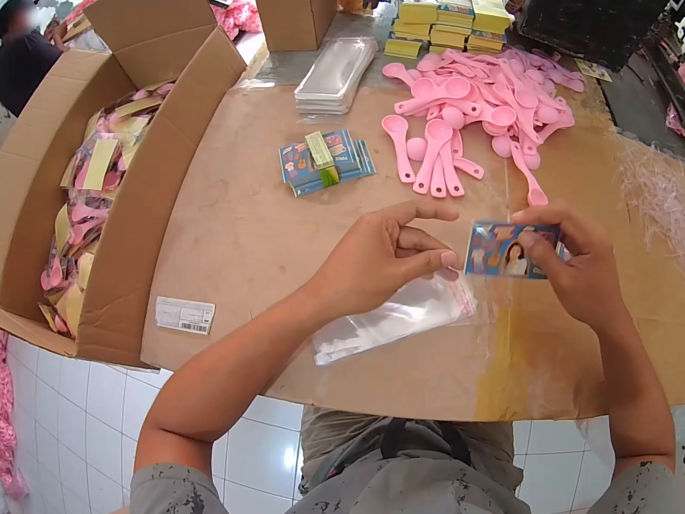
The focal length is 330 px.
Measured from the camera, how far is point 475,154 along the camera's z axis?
42.0 centimetres

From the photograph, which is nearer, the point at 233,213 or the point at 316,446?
the point at 233,213

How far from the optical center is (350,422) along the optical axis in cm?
50.3

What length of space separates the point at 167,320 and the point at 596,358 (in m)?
0.559

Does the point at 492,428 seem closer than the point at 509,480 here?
No

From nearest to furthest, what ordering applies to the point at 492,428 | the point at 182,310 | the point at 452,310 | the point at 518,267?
the point at 518,267, the point at 452,310, the point at 182,310, the point at 492,428

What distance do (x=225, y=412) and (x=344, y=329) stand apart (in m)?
0.160

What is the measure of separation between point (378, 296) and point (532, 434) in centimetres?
117.0

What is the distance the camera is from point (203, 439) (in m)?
0.308

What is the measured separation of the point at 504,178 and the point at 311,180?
0.258 m

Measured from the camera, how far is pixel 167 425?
0.928 ft

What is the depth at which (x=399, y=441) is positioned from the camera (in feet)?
1.361

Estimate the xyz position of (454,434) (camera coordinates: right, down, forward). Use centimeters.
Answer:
(16.3, 27.0, 43.0)

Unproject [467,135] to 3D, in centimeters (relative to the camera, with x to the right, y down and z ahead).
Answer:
(17.4, -17.8, 42.9)

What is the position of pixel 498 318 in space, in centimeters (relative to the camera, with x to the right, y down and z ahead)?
(17.7, 7.0, 34.4)

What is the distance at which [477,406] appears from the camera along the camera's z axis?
12.57 inches

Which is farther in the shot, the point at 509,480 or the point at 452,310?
the point at 509,480

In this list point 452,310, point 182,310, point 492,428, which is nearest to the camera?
point 452,310

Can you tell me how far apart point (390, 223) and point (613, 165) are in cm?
43.6

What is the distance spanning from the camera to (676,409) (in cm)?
27.3

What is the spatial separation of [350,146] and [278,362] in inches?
11.05

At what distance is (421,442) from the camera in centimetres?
42.7

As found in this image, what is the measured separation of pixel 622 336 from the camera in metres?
0.225
